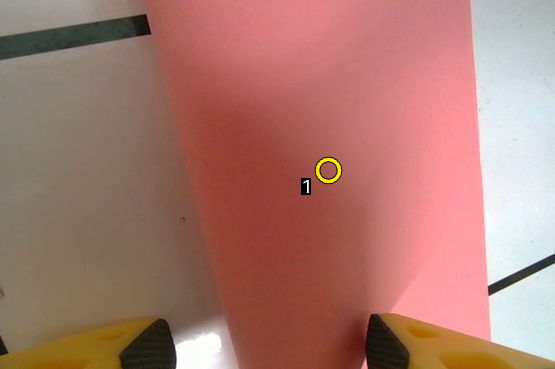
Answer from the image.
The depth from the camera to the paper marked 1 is 3.8 inches.
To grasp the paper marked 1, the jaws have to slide right.
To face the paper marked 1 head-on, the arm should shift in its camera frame up.
